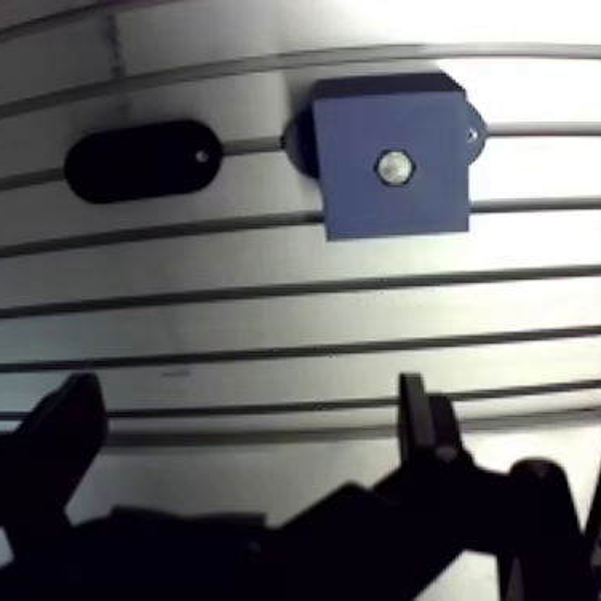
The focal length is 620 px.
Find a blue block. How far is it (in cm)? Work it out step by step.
Location: (401, 114)
Endpoints: (318, 161), (468, 150)
Size in the image = √((468 - 318)² + (161 - 150)²) = 150 px
Physical size ≈ 7.3 cm
Depth = focal length × physical size / size in the image = 620 × 7.3 / 150 = 30.2 cm
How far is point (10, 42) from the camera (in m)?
0.313
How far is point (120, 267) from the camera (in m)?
0.396
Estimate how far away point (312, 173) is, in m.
0.355
